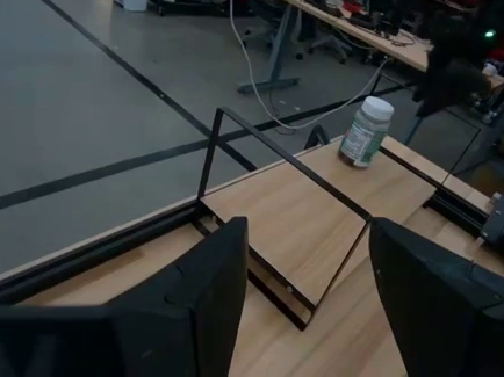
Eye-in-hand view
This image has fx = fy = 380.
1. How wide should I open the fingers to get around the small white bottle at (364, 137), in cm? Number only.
5.6
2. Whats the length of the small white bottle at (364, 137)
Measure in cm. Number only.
11.9
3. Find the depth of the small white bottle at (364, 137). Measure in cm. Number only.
63.2
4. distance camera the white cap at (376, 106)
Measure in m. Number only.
0.620
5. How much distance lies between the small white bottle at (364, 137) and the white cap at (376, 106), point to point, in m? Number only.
0.055
